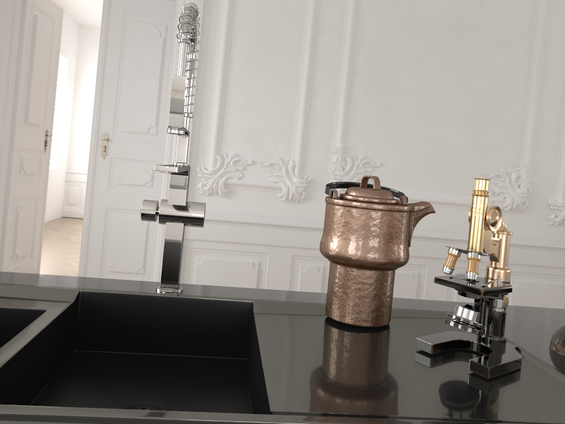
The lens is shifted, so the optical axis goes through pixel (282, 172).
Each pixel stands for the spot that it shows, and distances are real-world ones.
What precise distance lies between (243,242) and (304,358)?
8.76 feet

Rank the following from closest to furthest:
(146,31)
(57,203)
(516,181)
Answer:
(516,181) < (146,31) < (57,203)

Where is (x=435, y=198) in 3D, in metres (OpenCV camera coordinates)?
(1.11, 0.18, 3.54)

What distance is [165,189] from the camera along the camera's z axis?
3.34 metres

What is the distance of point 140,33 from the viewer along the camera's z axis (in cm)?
385

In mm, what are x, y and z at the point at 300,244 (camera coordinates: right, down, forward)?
(126, 502, 3436)

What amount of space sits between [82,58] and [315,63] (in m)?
6.16

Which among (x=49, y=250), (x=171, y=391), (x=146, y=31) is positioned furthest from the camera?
(x=49, y=250)

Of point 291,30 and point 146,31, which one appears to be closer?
point 291,30

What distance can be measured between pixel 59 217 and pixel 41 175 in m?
4.26

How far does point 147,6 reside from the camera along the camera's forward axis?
3.86 meters

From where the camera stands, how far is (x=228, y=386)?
86 centimetres

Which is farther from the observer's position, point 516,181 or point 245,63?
point 516,181

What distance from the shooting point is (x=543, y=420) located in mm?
605

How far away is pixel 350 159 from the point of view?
3.46 m

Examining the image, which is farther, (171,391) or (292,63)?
(292,63)

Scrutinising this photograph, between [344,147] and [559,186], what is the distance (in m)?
1.67

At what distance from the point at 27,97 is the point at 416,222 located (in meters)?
3.83

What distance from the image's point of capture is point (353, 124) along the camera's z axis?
3.49 meters

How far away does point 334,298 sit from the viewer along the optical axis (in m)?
0.93

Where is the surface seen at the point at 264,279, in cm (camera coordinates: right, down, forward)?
(-13, 75, 343)

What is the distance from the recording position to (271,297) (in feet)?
3.45

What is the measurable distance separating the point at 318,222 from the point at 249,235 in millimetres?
490
